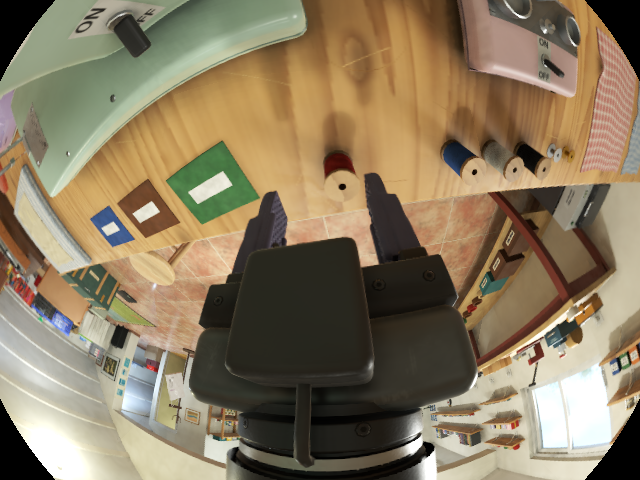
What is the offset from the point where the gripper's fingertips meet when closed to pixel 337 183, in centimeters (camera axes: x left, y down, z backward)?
(-1.2, -1.6, -2.0)

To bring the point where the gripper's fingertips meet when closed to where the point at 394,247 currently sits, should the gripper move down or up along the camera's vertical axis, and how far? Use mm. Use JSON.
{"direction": "down", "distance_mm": 34}

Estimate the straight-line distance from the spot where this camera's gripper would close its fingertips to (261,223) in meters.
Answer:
0.053

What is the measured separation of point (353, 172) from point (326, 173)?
0.025 m

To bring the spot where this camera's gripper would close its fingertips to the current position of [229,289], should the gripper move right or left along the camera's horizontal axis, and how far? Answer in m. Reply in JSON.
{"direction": "left", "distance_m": 0.039}

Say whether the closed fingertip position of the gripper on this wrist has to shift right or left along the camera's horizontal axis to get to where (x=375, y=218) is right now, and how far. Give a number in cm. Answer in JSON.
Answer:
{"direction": "right", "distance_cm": 2.6}

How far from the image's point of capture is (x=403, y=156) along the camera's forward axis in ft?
0.668

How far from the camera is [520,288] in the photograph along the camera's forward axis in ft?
4.377

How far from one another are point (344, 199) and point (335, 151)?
0.173 feet

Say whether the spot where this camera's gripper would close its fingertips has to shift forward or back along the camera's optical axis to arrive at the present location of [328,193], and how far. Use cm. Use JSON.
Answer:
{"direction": "forward", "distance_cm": 2.7}

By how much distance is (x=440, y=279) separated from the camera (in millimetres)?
64

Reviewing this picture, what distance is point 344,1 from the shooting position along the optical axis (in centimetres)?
9.7

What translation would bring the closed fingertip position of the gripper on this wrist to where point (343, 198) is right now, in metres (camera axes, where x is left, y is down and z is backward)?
(-0.018, -0.005, -0.031)

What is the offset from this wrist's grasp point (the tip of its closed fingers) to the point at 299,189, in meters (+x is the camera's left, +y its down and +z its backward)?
(0.025, -0.025, -0.078)

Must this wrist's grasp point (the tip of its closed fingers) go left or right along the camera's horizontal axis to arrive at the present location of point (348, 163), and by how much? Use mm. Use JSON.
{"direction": "right", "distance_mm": 23}

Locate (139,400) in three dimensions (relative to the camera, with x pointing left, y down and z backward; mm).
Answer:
(4943, 4396, -3188)

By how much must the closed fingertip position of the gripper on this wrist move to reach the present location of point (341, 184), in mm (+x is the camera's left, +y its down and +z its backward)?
(-17, -18, -32)

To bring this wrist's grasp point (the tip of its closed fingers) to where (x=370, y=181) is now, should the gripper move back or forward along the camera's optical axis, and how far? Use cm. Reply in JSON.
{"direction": "back", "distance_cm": 2.3}

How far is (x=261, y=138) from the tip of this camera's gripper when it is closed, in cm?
9.7

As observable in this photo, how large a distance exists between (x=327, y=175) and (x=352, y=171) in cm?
2.2
